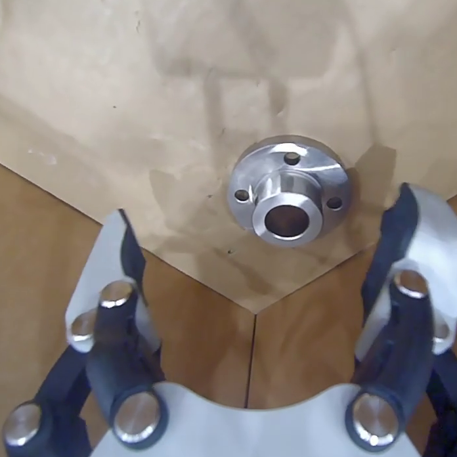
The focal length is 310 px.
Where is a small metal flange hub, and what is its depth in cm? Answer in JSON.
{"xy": [287, 194], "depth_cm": 12.3}
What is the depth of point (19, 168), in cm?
15.5
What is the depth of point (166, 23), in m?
0.109
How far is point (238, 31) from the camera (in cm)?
10.8
